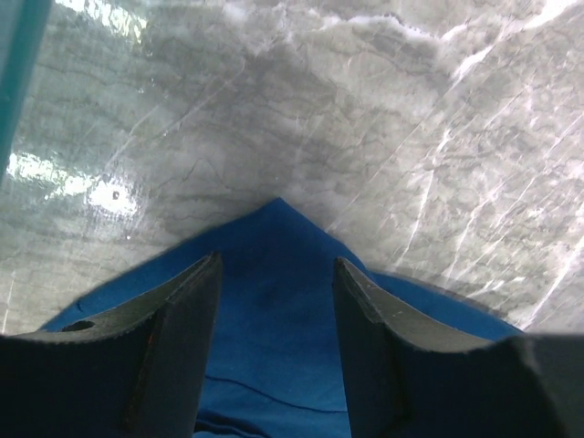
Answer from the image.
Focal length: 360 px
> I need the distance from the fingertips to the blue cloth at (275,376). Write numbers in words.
eighty-two millimetres
